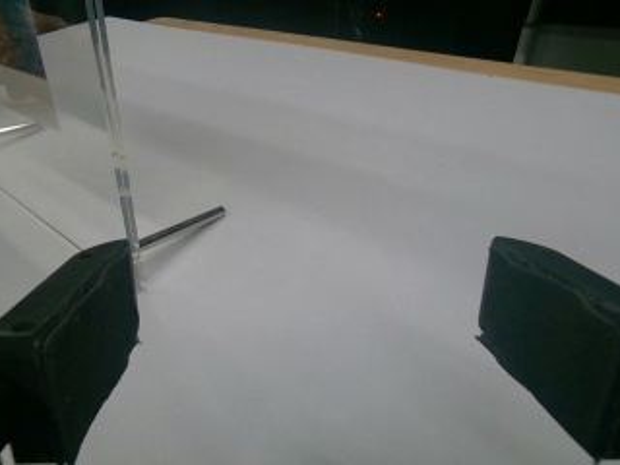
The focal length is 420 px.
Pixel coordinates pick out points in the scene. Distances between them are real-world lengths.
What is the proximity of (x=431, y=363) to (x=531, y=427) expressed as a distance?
3.7 centimetres

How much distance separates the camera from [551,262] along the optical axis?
86 millimetres

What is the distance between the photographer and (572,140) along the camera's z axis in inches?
11.67

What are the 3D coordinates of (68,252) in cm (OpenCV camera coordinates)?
(-12.8, 1.1, 21.0)

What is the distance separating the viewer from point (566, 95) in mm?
355

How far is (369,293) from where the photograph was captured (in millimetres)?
191

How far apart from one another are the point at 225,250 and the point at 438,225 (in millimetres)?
112

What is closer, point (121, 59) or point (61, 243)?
point (61, 243)

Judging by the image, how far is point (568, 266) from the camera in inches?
3.34

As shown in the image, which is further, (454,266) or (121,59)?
(121,59)

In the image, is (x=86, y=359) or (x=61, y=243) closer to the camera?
(x=86, y=359)

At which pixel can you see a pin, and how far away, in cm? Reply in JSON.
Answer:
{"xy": [181, 227], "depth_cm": 21.9}

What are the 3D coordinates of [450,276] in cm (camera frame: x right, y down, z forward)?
(6.4, 2.0, 20.1)

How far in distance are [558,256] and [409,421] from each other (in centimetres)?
8.5

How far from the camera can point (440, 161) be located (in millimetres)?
277

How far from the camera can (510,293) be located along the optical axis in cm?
8.8

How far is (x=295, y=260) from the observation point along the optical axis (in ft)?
0.678

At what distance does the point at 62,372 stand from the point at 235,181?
8.19 inches
